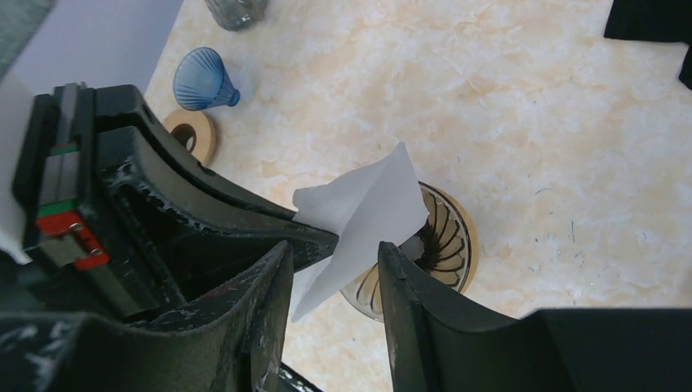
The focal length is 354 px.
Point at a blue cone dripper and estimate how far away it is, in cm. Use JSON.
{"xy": [201, 79], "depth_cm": 51.9}
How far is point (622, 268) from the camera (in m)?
0.377
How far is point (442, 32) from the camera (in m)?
0.475
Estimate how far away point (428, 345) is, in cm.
6.5
